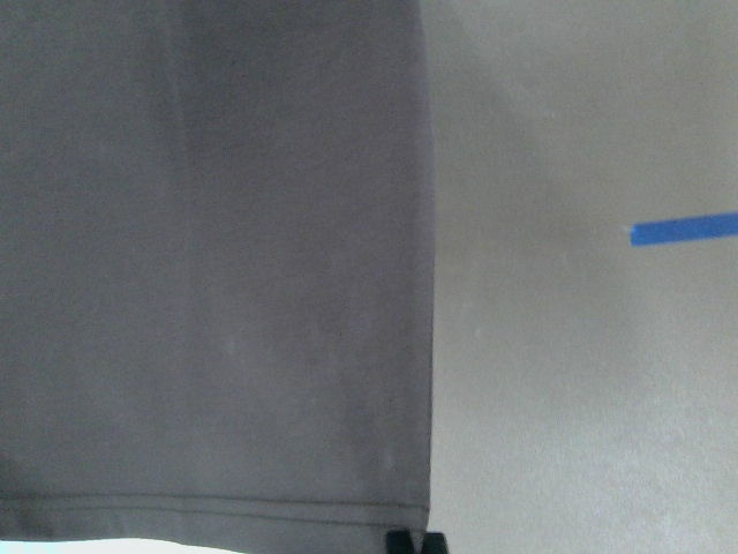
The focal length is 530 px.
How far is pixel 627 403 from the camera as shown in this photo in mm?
245

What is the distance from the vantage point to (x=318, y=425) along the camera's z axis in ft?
0.701

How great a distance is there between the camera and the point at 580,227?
9.32 inches

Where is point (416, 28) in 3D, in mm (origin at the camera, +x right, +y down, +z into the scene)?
(20, -108, 233)

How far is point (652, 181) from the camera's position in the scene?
0.229m

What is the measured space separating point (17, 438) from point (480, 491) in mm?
213

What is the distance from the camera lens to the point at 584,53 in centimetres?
22.6

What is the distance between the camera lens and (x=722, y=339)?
234 mm

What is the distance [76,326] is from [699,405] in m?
0.282

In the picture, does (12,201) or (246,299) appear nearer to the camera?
(246,299)

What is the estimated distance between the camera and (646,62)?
222 millimetres

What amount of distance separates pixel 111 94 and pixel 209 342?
0.128 meters

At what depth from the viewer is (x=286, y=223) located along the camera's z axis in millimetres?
232

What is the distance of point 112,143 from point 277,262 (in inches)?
3.95

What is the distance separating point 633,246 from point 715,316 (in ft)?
0.155

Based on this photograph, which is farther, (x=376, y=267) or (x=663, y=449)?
(x=663, y=449)

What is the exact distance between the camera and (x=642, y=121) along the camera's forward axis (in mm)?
226

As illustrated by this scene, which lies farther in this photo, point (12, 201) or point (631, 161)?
point (12, 201)

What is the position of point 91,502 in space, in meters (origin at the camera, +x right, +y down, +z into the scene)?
(-0.119, 0.097, 0.226)

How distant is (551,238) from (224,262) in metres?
0.146

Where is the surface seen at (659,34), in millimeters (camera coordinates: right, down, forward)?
(119, -100, 220)
